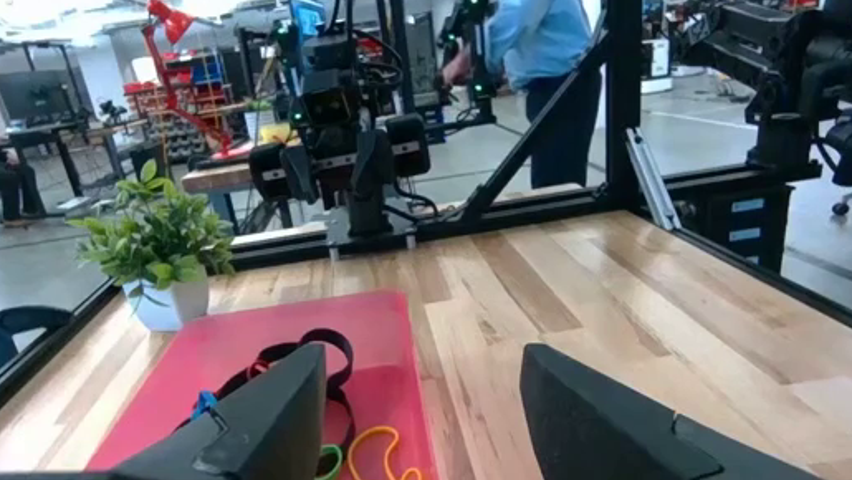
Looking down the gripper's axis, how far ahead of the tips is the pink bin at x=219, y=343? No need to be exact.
32 cm.
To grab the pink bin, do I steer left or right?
Left.
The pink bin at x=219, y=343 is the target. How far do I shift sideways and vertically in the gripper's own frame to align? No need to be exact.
16 cm to the left, then 15 cm down.
